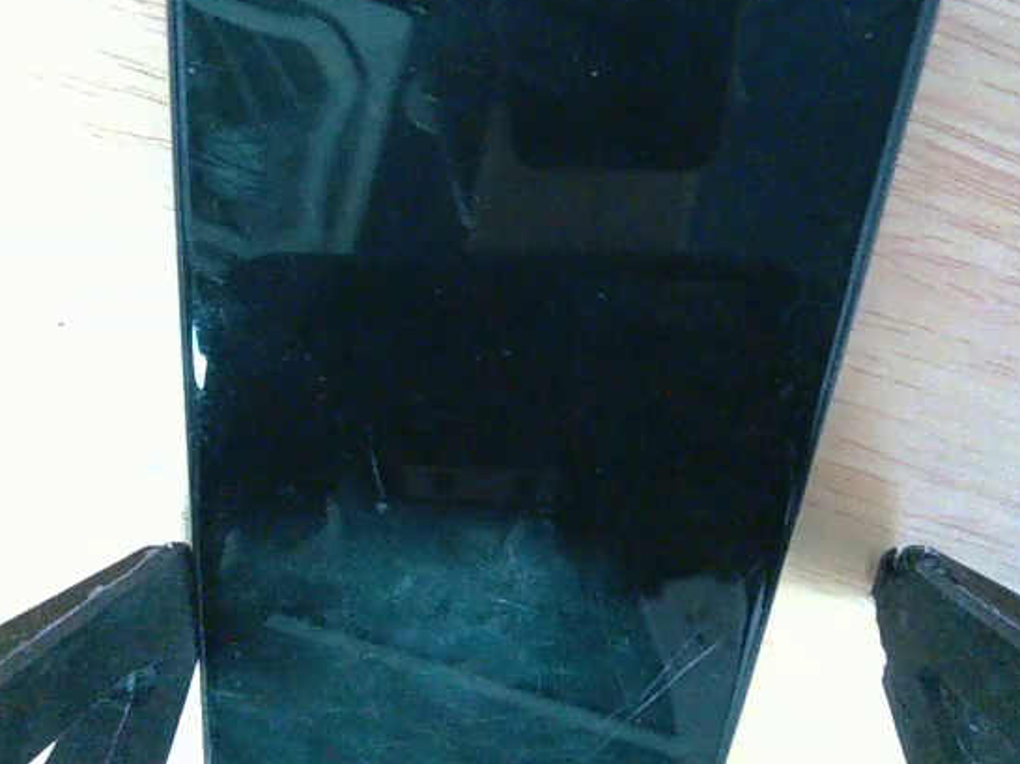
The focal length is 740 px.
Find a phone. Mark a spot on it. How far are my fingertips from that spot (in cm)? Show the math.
Where the fingertips would meet: pixel (535, 585), depth ≈ 9.5 cm
Phone: pixel (533, 152), depth ≈ 7.3 cm
Ahead = object depth − fingertip depth = 7.3 − 9.5 = -2.2 cm
Right of the fingertips ≈ 0.0 cm
Down from the fingertips ≈ -5.1 cm
Straight-line distance = √(ahead² + right² + down²) = √((-2.2)² + 0.0² + (-5.1)²) = 5.6 cm
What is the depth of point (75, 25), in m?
0.078
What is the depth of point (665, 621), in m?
0.092
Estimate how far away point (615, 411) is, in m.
0.082
